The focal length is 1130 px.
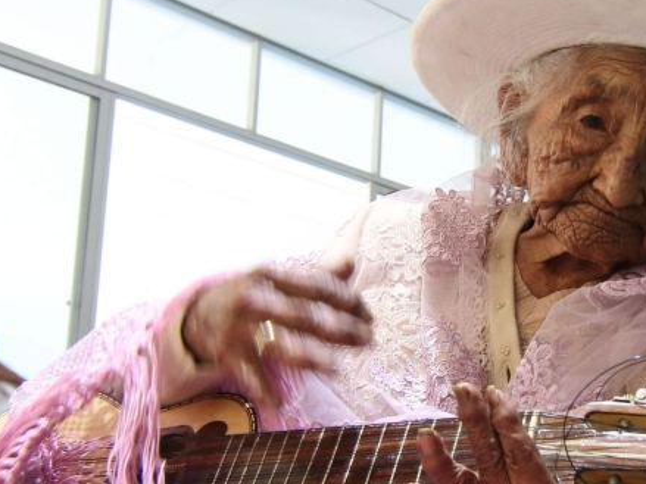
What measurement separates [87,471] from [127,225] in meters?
3.47

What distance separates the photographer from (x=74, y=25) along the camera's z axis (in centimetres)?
455

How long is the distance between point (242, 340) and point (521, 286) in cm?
43

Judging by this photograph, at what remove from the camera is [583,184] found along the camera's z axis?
1367 millimetres

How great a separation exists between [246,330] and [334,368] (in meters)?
0.10

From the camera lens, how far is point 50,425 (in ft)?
3.77

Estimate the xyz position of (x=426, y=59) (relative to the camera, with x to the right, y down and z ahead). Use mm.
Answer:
(148, -263, 1614)

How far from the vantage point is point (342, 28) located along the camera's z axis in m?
4.94

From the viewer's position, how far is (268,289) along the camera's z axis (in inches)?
45.0

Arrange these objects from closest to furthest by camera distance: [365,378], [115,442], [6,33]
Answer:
[115,442], [365,378], [6,33]

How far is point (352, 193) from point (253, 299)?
4486mm

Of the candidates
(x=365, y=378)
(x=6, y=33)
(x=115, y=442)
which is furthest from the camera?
(x=6, y=33)

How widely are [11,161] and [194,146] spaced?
0.89 metres

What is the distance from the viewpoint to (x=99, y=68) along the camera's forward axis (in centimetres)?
456

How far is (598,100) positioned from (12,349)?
3.14 m

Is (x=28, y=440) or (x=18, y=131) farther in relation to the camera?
(x=18, y=131)

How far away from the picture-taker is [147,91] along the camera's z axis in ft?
15.6

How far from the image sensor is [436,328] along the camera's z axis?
1.36m

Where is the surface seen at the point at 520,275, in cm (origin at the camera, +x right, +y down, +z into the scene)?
(26, 4, 145)

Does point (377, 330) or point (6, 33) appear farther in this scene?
point (6, 33)

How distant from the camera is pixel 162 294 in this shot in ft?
4.00

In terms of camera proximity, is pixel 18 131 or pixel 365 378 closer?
pixel 365 378

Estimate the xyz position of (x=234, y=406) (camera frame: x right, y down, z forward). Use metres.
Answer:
(-0.10, 0.18, 1.26)
